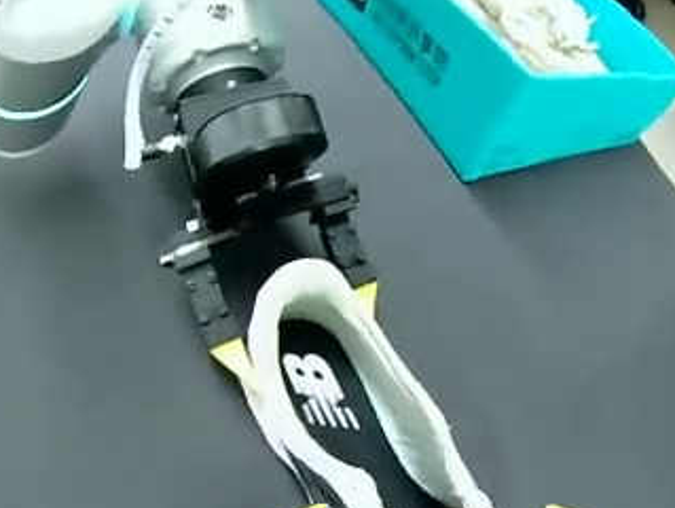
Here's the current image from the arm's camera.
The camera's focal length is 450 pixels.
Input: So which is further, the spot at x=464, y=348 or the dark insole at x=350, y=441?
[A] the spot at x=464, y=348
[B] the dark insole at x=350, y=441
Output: [A]
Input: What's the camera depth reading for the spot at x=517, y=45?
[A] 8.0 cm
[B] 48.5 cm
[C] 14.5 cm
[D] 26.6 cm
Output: [B]
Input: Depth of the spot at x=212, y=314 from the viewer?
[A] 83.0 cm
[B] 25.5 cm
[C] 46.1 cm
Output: [B]
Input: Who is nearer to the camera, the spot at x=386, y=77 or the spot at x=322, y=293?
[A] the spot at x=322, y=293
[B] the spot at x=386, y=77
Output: [A]
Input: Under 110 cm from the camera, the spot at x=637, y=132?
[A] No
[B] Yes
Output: [B]
